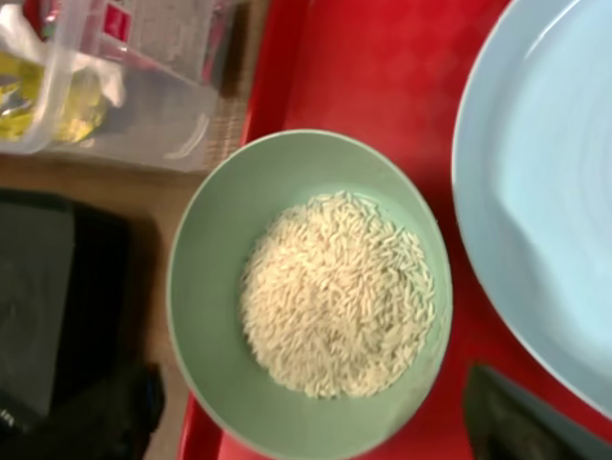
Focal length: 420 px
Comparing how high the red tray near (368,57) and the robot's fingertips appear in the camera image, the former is higher.
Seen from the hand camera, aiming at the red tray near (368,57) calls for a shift up.
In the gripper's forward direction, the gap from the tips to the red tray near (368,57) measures 14.2cm.
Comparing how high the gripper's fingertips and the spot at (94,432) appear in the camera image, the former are higher.
